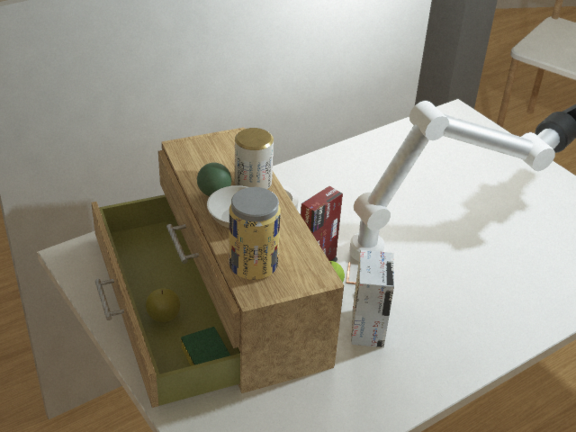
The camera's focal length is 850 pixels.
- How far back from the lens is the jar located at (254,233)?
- 139 centimetres
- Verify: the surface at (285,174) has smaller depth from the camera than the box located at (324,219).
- no
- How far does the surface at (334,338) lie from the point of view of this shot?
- 154 centimetres
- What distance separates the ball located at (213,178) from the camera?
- 159 centimetres
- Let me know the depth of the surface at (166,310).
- 161 centimetres
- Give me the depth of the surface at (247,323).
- 142 centimetres
